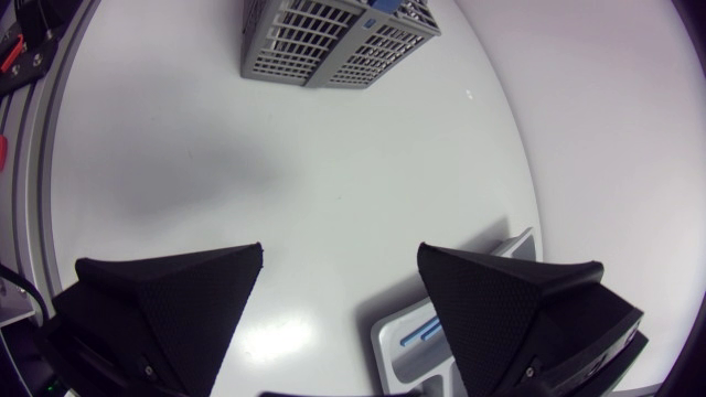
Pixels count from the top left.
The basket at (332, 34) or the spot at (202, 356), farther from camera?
The basket at (332, 34) is the more distant one.
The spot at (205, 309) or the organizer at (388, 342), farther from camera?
The organizer at (388, 342) is the more distant one.
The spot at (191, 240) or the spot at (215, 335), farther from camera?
The spot at (191, 240) is the more distant one.
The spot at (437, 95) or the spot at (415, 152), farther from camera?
The spot at (437, 95) is the more distant one.
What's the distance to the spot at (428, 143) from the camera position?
Around 31.8 cm.
